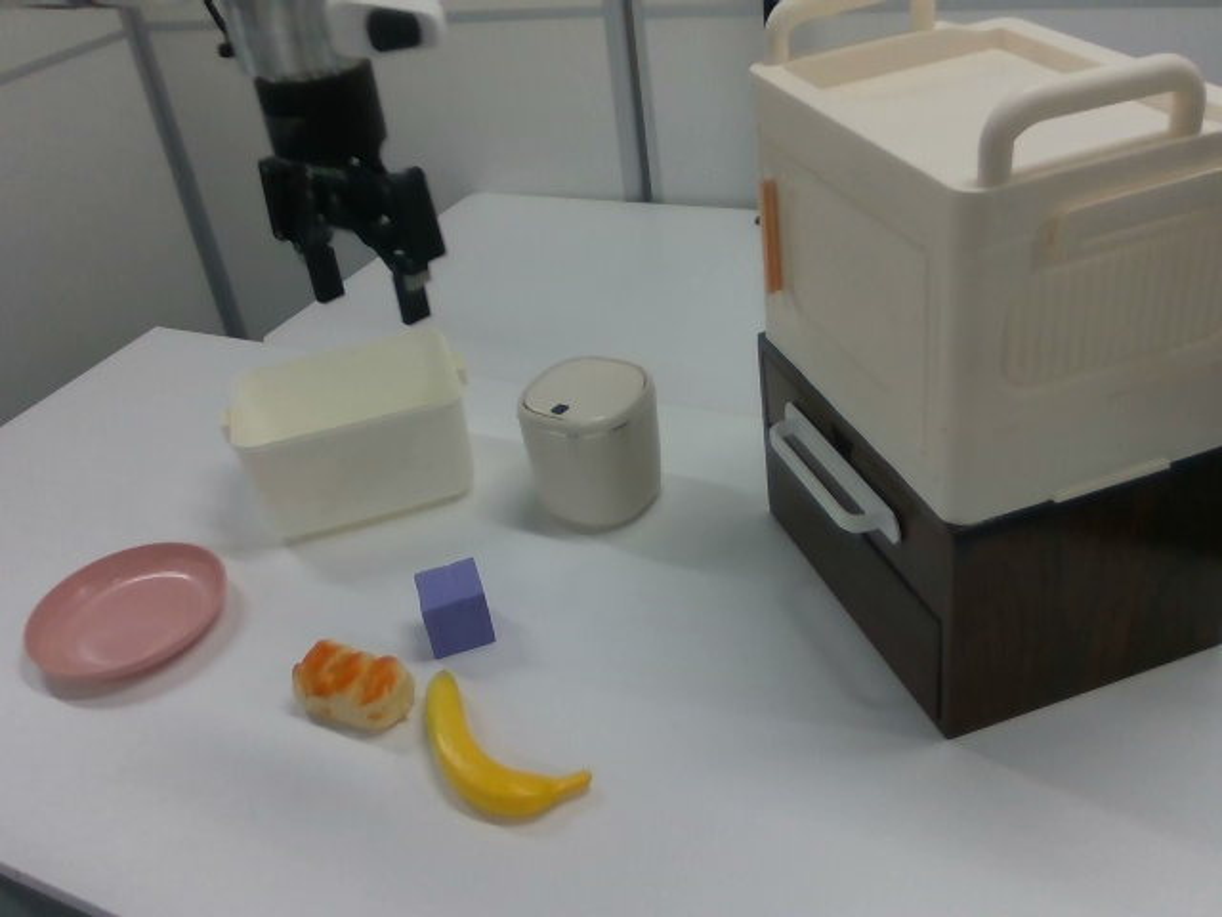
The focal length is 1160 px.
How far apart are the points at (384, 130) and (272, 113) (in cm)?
7.1
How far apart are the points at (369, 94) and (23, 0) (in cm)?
19.8
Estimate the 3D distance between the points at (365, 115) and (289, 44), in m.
0.06
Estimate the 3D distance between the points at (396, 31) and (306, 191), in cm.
12.8
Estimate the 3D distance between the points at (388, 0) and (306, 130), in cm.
9.3
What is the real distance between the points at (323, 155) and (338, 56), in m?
0.06
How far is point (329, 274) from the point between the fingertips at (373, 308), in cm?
4.7
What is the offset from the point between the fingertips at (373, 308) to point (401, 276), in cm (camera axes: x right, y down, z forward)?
2.9, -1.5, -5.0
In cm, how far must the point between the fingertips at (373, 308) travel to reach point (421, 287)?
6.1
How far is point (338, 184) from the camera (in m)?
0.76
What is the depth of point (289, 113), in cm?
71.4
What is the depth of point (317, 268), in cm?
82.6
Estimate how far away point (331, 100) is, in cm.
71.2
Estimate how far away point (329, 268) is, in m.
0.83
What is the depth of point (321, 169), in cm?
76.1
